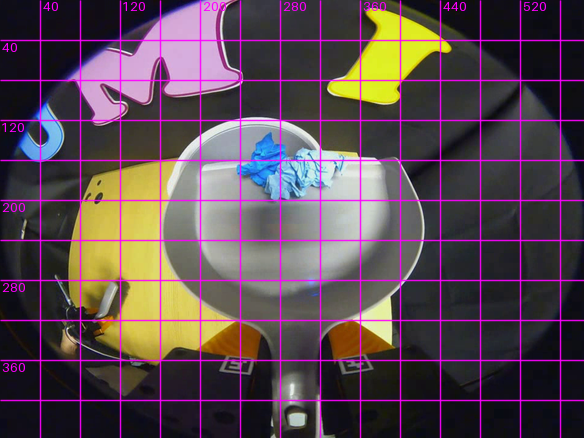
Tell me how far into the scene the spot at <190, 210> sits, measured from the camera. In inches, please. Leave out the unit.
6.6
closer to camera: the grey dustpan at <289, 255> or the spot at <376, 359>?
spot at <376, 359>
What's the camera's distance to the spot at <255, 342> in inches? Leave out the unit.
3.4
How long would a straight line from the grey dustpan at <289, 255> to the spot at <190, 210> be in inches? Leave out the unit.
4.2
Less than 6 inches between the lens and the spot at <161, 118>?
No
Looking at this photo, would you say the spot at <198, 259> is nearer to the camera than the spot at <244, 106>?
Yes
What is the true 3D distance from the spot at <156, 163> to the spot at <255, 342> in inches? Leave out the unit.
23.9
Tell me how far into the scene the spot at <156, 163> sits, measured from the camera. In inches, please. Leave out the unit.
18.3
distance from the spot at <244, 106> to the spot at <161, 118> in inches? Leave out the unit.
7.7
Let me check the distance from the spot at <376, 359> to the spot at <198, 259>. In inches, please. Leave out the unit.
5.9
